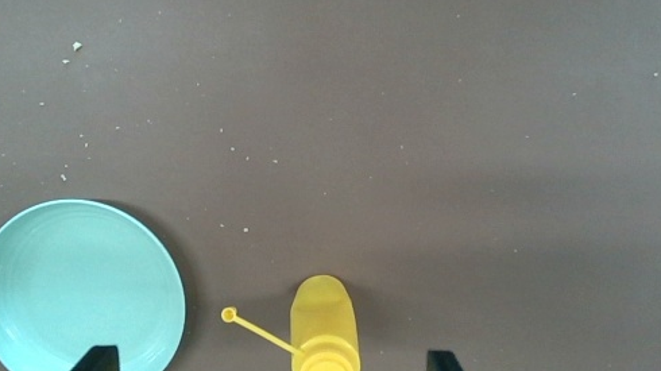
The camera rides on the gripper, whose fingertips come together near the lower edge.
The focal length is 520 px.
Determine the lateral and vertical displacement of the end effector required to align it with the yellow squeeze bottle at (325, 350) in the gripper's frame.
Right by 2.1 cm; down by 8.2 cm
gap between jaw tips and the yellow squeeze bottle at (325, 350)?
19.5 cm
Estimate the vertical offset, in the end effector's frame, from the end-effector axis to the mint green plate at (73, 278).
Down by 8.4 cm
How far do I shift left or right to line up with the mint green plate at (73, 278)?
Left by 21.6 cm
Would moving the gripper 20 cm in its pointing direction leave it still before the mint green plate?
Yes
